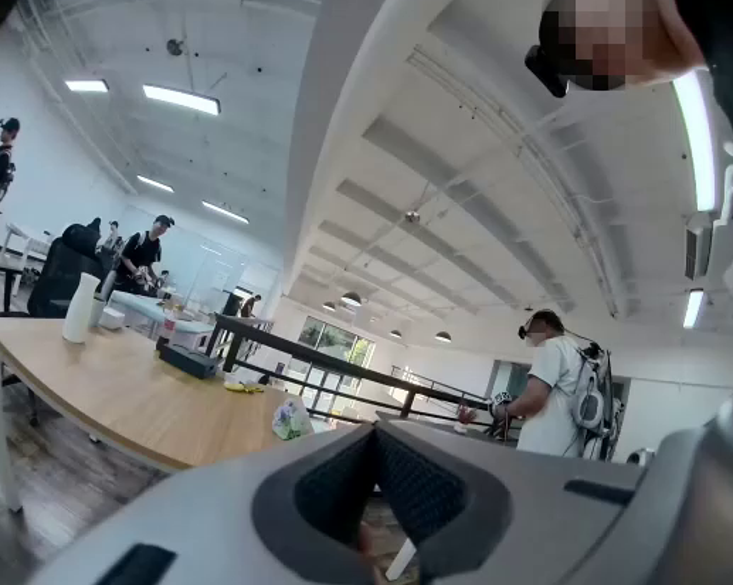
**Find the real distance, not the image one, between the white beamed ceiling seen at column 387, row 123 and the surface at column 414, row 237. In cm, please.**
230cm

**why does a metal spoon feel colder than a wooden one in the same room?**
Metal conducts heat away from your hand faster than wood does.

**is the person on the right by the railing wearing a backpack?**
Yes, on their back.

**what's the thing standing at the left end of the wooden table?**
It's a white vase or bottle-shaped container.

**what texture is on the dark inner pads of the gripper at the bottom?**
A fine bumpy, grid-like texture

